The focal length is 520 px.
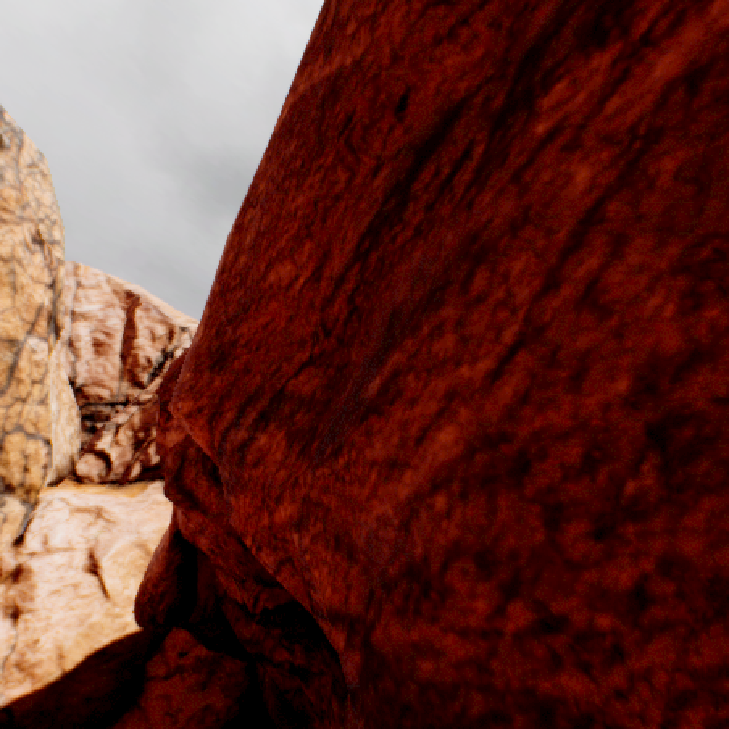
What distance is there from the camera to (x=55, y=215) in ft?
78.1

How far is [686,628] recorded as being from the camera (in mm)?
1355

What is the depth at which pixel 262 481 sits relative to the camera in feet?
10.7

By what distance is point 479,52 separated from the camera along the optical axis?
2708 mm

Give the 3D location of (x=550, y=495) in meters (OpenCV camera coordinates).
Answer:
(0.56, 0.40, 1.62)

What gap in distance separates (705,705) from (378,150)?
2748 mm

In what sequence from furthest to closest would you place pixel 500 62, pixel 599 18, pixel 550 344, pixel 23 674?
1. pixel 23 674
2. pixel 500 62
3. pixel 599 18
4. pixel 550 344

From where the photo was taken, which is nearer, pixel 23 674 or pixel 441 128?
pixel 441 128

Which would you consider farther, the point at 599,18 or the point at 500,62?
the point at 500,62

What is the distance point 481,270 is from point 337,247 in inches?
46.8

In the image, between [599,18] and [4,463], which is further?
[4,463]

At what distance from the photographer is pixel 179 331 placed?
36501mm

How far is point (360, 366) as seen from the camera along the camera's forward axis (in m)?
2.80

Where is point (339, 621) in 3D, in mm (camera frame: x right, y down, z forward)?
(-126, 1224, 2395)

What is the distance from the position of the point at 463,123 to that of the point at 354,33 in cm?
107

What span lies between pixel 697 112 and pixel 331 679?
6869 mm

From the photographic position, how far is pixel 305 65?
3.56m

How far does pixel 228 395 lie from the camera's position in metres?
3.74

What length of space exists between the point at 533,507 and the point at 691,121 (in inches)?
52.2

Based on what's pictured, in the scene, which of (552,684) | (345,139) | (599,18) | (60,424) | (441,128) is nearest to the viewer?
(552,684)

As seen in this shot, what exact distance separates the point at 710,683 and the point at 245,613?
9.03 m

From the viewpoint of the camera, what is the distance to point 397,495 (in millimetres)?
2026

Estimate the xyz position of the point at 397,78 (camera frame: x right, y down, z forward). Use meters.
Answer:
(0.16, -1.55, 2.91)
